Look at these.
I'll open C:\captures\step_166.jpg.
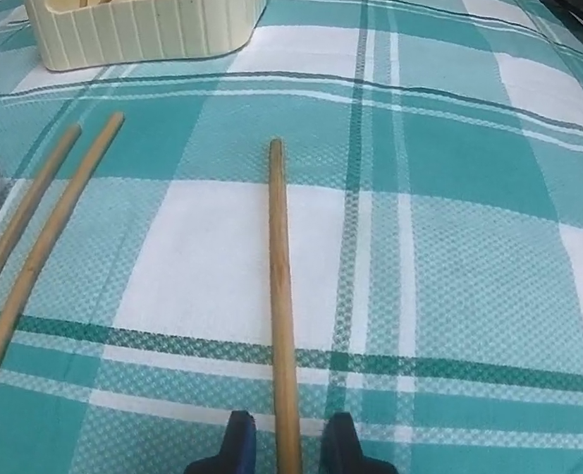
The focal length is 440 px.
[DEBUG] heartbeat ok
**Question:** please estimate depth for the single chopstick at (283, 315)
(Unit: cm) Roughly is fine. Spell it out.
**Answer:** fourteen centimetres

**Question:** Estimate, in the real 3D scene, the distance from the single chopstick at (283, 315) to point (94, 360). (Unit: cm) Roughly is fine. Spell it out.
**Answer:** seven centimetres

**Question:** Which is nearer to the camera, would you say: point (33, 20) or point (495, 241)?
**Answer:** point (495, 241)

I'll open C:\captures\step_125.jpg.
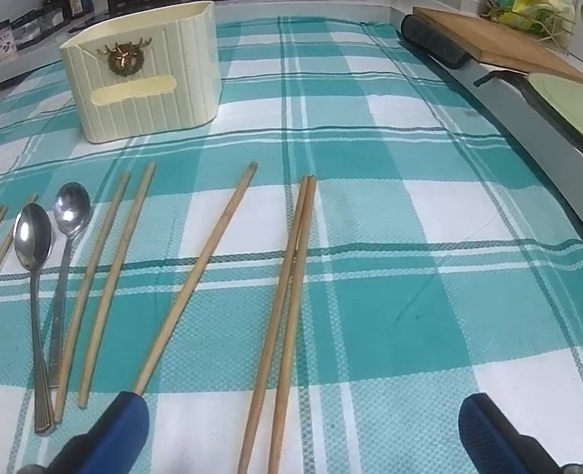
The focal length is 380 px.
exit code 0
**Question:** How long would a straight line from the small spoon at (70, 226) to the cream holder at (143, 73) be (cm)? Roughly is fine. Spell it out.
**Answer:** seventeen centimetres

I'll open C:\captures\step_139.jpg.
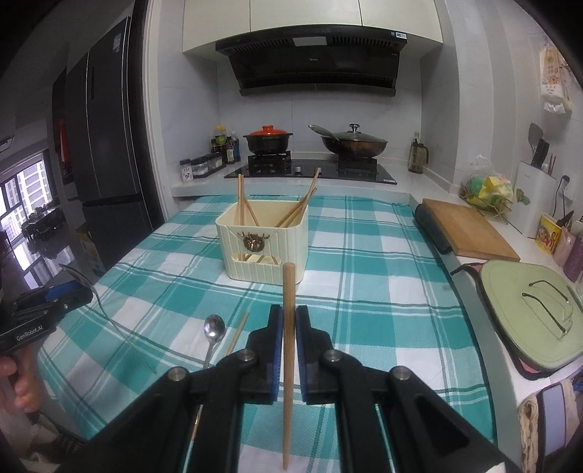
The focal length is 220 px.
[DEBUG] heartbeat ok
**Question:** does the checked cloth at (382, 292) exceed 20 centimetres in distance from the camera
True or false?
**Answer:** true

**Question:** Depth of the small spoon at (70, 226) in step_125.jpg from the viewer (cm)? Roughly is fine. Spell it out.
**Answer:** twenty-seven centimetres

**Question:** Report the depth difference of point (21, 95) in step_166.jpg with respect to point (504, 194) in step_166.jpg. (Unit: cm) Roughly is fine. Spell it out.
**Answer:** seven centimetres

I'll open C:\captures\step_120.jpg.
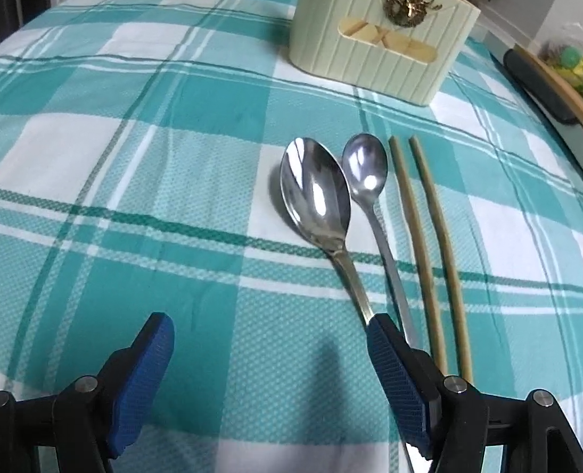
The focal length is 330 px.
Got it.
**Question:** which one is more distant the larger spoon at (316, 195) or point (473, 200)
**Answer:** point (473, 200)

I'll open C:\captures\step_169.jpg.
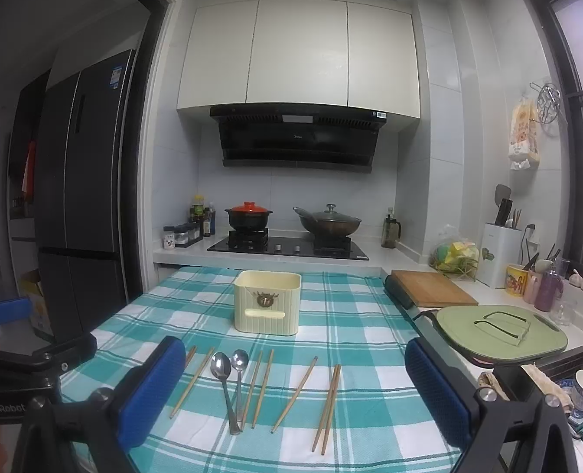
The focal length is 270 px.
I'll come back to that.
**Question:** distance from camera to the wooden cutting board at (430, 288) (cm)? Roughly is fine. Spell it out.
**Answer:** seventy-six centimetres

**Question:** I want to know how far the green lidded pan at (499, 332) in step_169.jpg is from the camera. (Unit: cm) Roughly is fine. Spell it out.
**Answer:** forty-six centimetres

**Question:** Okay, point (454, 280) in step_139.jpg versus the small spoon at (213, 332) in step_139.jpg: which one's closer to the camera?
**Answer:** the small spoon at (213, 332) in step_139.jpg

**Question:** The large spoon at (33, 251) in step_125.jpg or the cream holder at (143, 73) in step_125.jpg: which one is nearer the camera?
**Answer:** the large spoon

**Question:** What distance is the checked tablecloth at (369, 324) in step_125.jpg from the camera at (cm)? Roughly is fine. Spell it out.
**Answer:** twenty-one centimetres

